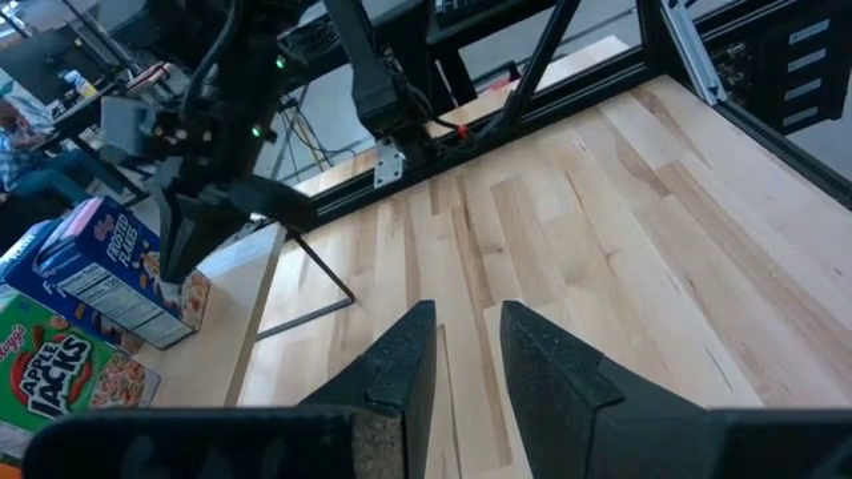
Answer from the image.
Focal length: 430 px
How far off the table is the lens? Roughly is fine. 35 cm.
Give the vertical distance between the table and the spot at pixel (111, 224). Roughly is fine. 25 cm.
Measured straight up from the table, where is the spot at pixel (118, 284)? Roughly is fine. 22 cm.
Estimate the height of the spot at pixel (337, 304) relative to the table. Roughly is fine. 0 cm.
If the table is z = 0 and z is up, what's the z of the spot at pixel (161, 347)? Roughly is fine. 15 cm.
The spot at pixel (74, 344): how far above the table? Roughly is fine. 22 cm.
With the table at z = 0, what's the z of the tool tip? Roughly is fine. 26 cm.
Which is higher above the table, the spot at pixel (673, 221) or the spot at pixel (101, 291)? The spot at pixel (101, 291).
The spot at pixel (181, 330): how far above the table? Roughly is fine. 16 cm.
